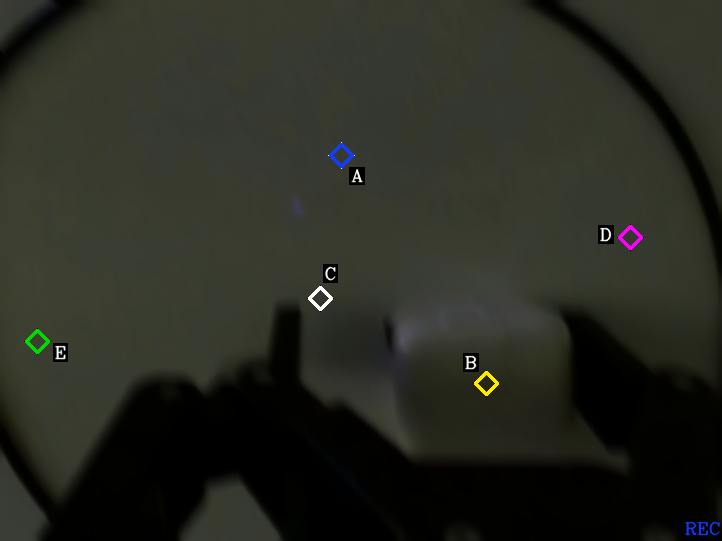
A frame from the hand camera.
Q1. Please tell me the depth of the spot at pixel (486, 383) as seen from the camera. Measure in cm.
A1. The camera is 14.2 cm from the spot at pixel (486, 383).

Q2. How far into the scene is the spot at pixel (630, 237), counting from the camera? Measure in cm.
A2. Looks like 16.5 cm.

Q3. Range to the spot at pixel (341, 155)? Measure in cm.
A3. Somewhere near 16.3 cm.

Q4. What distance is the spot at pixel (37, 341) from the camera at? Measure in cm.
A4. 16.9 cm or so.

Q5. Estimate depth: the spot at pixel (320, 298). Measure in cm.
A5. 16.7 cm.

